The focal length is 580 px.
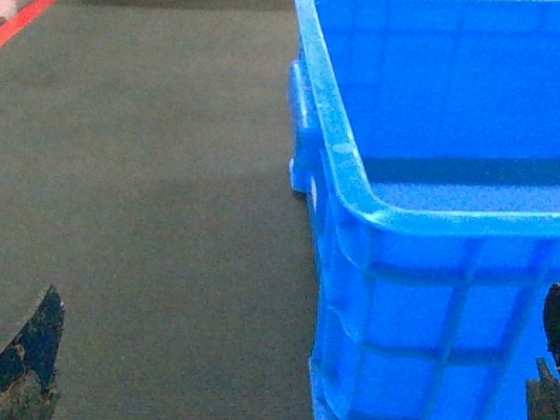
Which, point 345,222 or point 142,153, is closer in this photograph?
point 345,222

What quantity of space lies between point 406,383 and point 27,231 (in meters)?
0.340

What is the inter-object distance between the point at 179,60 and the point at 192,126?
0.228 metres

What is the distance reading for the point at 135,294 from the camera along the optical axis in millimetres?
415

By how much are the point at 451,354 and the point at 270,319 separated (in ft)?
0.517

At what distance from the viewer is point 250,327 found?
0.393m

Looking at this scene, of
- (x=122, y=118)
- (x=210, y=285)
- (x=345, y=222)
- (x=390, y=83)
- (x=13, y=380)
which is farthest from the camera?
(x=122, y=118)

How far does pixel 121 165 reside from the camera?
57.2 centimetres

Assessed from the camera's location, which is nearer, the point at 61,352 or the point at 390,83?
the point at 61,352

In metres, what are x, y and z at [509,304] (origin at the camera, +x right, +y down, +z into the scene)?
(0.096, 0.039, 0.246)

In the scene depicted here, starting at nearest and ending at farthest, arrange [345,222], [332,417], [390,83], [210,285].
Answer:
[345,222]
[332,417]
[210,285]
[390,83]

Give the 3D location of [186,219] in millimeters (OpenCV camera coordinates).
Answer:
(-81, 8, 496)

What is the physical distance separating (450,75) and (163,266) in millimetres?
302

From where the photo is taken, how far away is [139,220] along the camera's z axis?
1.614ft

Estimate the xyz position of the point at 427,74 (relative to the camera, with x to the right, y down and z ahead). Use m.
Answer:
(0.132, -0.122, 0.514)

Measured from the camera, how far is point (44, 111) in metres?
0.673

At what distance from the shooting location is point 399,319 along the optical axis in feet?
0.833

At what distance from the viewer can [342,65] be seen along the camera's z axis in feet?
1.659

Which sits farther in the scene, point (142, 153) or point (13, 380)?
point (142, 153)

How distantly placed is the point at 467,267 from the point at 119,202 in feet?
1.180

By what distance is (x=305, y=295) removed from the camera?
16.57 inches

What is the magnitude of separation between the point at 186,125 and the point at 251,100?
10.8 centimetres

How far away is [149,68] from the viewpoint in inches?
31.64
